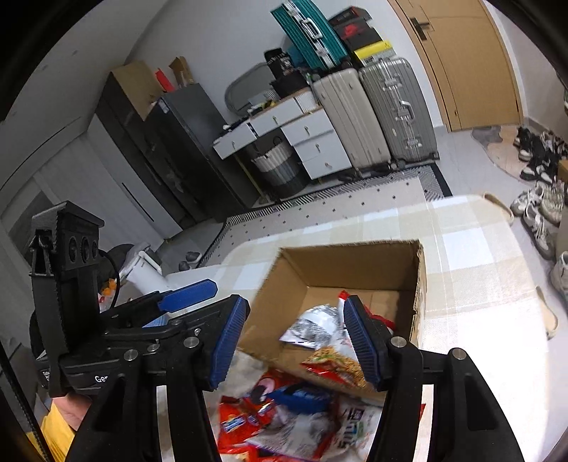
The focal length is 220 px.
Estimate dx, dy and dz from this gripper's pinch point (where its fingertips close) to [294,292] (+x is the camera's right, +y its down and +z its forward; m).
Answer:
(0.000, 0.042, 0.235)

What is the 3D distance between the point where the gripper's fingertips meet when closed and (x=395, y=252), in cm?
18.1

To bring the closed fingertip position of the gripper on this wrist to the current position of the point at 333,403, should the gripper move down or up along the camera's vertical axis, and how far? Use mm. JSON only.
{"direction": "down", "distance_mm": 148}

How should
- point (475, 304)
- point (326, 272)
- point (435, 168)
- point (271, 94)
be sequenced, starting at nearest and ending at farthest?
point (475, 304) → point (326, 272) → point (435, 168) → point (271, 94)

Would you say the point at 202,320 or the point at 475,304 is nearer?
the point at 202,320

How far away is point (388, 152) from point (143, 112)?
2.646 meters

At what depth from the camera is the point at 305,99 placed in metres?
1.382

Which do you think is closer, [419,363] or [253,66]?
[419,363]

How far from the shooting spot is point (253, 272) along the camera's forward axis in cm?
54.6

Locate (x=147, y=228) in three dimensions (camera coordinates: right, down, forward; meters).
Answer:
(-2.550, -0.298, 3.173)

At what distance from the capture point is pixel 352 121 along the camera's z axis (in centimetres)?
138.0

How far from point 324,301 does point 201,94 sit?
2.541 meters

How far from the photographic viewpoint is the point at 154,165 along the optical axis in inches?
89.17

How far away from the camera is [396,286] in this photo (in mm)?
298

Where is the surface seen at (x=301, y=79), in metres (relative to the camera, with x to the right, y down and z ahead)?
(0.062, -1.282, 1.324)

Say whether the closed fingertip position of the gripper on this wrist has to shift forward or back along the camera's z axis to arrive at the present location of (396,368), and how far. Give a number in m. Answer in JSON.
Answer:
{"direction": "back", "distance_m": 0.065}

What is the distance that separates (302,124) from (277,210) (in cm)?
82.2

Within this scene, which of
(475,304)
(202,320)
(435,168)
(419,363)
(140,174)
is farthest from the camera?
(140,174)

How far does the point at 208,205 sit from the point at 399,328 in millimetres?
2597

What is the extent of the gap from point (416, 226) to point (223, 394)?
48.6cm

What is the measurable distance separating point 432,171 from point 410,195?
0.335m

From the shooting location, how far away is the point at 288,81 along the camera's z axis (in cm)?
132.5

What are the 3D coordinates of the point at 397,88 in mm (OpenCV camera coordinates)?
(703, -1069, 1070)

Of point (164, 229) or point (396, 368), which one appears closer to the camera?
point (396, 368)

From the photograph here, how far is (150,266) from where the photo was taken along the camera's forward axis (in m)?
0.990

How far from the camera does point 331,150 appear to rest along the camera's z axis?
1.621m

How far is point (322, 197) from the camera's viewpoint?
1.756 meters
